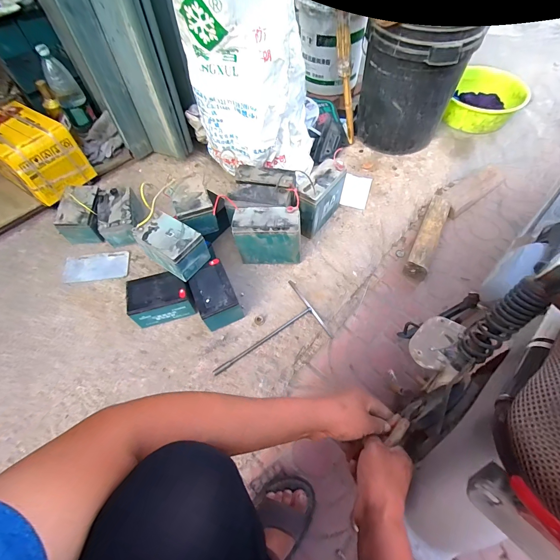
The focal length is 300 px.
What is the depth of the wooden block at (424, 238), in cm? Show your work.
Edges: (443, 197), (412, 278)
Actual span across the line of sight: about 27.6 cm
Span in the image = sqrt((443 - 412)^2 + (278 - 197)^2) = 87 px
Distance from the camera = focal length * actual span / span in the image = 300 * 27.6 / 87 = 95.2 cm
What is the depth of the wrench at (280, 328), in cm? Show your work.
Edges: (212, 373), (331, 333)
Actual span across the line of sight: about 32.4 cm
Span in the image = sqrt((331 - 212)^2 + (373 - 333)^2) = 126 px
Distance from the camera = focal length * actual span / span in the image = 300 * 32.4 / 126 = 77.1 cm
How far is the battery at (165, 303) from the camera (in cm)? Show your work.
Edges: (126, 310), (191, 293)
Actual span across the line of sight: about 17.7 cm
Span in the image = sqrt((191 - 126)^2 + (310 - 293)^2) = 67 px
Distance from the camera = focal length * actual span / span in the image = 300 * 17.7 / 67 = 79.3 cm
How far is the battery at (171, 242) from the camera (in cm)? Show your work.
Edges: (134, 228), (196, 272)
Actual span across the line of sight: about 19.5 cm
Span in the image = sqrt((196 - 134)^2 + (272 - 228)^2) = 76 px
Distance from the camera = focal length * actual span / span in the image = 300 * 19.5 / 76 = 77.0 cm
